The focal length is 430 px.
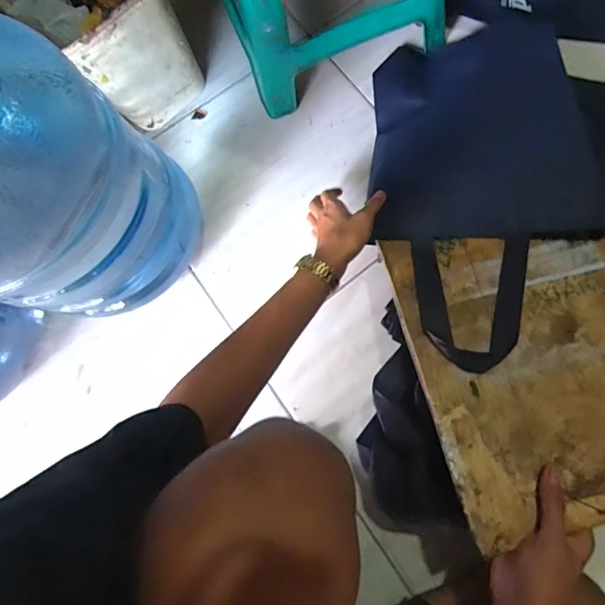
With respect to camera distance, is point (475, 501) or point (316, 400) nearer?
point (475, 501)

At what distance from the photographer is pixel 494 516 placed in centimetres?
41.4

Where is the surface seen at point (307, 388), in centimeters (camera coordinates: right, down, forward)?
(1.4, 11.7, 66.8)

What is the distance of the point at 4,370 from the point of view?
0.679 metres

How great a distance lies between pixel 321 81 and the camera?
27.36 inches

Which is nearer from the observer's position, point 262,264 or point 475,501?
point 475,501

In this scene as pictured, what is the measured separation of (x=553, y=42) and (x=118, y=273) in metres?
0.696

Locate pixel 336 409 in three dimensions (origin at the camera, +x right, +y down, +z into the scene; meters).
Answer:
(0.055, 0.146, 0.661)

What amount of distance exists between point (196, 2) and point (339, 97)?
0.358m

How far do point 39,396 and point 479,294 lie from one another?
0.649m

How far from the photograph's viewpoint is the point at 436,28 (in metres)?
0.624

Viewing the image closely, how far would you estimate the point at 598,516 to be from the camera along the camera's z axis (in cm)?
39.2

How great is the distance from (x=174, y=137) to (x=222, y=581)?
26.55 inches

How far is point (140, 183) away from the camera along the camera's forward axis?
19.22 inches

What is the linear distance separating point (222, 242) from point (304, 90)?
11.77 inches

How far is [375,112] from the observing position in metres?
0.672

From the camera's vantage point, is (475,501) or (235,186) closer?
(475,501)

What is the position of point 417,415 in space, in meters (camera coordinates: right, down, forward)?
(0.140, 0.127, 0.526)

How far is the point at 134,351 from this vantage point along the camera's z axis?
28.86 inches

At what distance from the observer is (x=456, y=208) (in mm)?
551

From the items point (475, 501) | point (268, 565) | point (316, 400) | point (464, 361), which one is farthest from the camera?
point (316, 400)

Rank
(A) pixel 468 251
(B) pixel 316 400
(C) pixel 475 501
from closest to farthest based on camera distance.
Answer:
(C) pixel 475 501
(A) pixel 468 251
(B) pixel 316 400

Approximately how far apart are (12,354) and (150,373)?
0.181 meters
